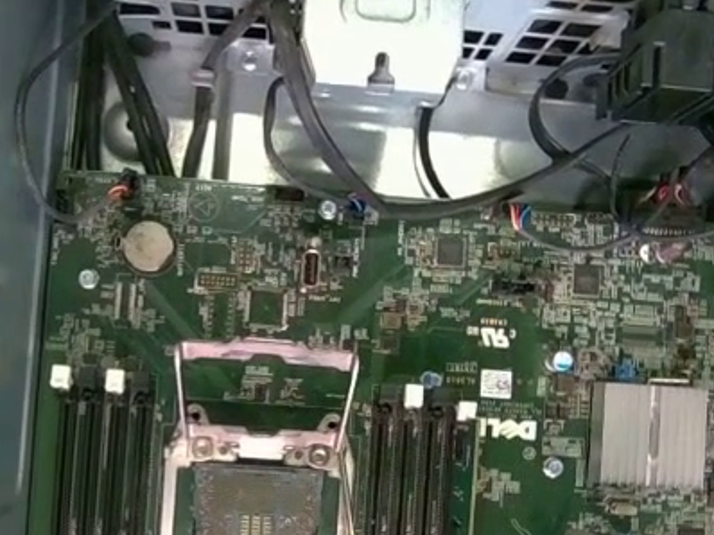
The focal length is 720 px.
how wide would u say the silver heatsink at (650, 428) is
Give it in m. 0.047 m
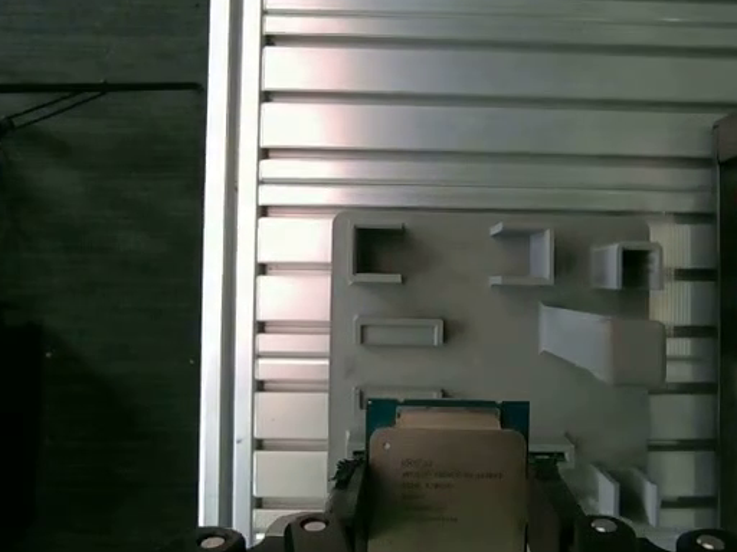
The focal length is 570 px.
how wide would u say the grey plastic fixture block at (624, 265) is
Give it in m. 0.046 m
